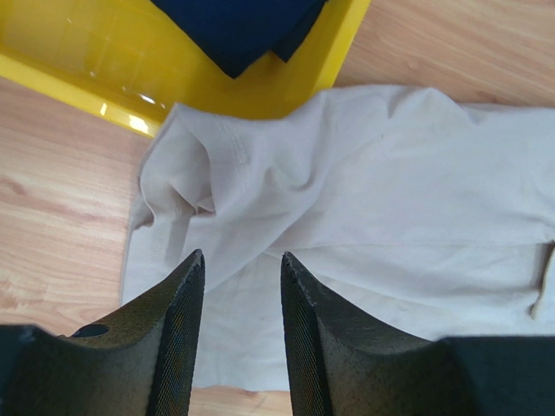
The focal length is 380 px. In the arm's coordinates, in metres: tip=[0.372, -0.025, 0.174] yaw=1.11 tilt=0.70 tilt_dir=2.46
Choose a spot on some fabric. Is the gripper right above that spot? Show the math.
Fabric: pixel (420, 192)
Where the gripper would land: (219, 218)
Offset right in the image ≈ 0.195 m
Offset up in the image ≈ -0.001 m
Image right, in the arm's axes = (cos(yaw), sin(yaw)) = (cos(1.11), sin(1.11)) = (0.445, 0.896)
Image up, in the arm's axes = (-sin(yaw), cos(yaw)) = (-0.896, 0.445)
Move = offset right * image right + offset up * image up = 0.195 * (0.445, 0.896) + (-0.001) * (-0.896, 0.445) = (0.088, 0.174) m
New position = tip + move = (0.372, -0.025) + (0.088, 0.174) = (0.460, 0.149) m
Length of the move = sqrt(0.088^2 + 0.174^2) = 0.195 m
Lined up (within 0.02 m)? 0.195 >= 0.02, so no
